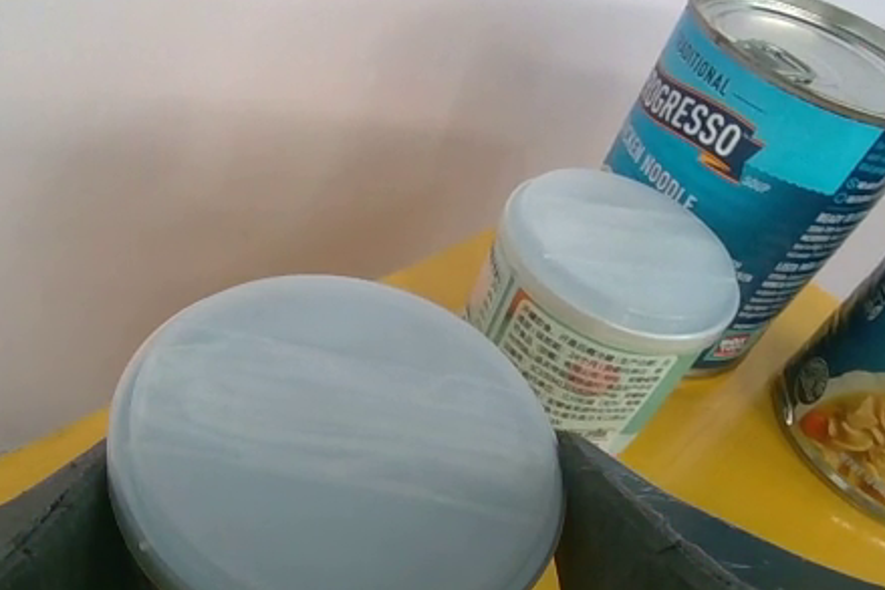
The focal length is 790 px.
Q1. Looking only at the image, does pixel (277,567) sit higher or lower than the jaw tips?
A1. lower

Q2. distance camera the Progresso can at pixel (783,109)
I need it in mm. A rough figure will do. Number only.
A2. 215

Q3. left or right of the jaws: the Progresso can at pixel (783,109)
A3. right

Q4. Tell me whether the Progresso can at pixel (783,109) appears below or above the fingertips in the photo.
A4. above

